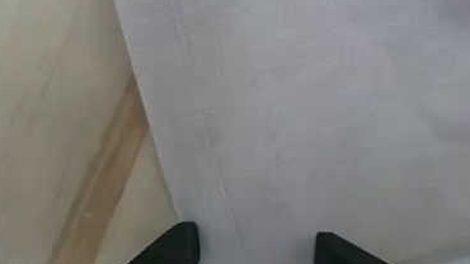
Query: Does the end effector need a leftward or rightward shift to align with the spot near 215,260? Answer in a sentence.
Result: For the spot near 215,260, it's left.
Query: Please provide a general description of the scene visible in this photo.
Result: A pale, whitish-grey sheet of fabric-like material covers most of the view and lies over a light-coloured surface. A brown strip runs diagonally across the surface on the left. Dark gripper fingertips are visible along the bottom edge.
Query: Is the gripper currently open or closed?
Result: The gripper is open, with a wide gap between its two fingers.
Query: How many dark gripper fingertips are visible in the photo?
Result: Two fingertips.
